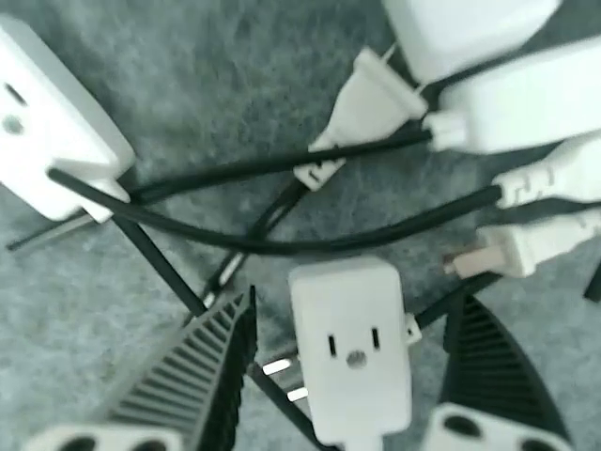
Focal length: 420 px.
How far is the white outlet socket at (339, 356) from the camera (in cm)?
11.4
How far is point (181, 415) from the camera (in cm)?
7.9
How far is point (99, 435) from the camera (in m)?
0.071
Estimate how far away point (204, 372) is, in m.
0.090
